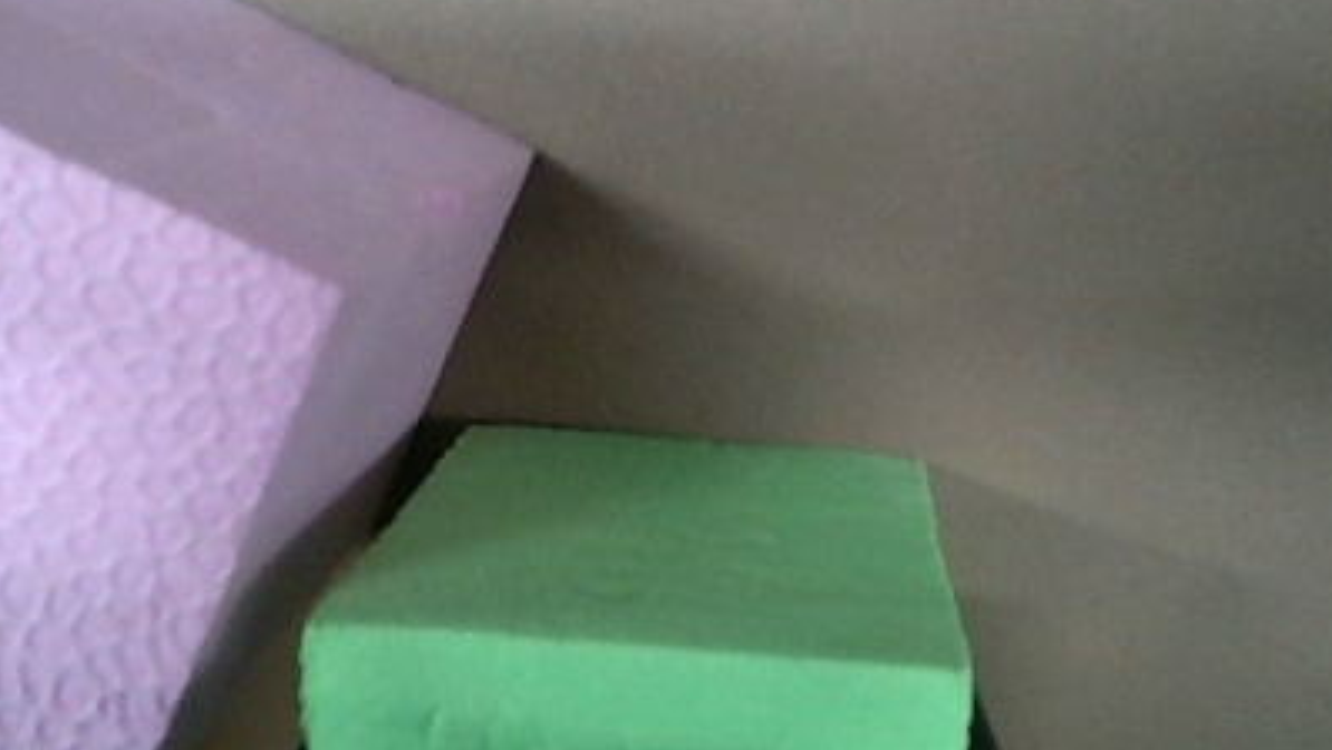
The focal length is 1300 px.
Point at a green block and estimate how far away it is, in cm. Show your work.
Position in the image: (640, 688)
Edge pixels: (310, 739), (966, 733)
Size in pixels = √((966 − 310)² + (739 − 733)²) = 656 px
Actual size ≈ 5.9 cm
Depth = focal length × actual size ÷ size in pixels = 1300 × 5.9 ÷ 656 = 11.7 cm
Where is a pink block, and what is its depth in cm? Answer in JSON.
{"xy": [75, 269], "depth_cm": 10.7}
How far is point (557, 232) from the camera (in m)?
0.163
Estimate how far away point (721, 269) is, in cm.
16.2
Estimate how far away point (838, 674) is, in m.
0.112
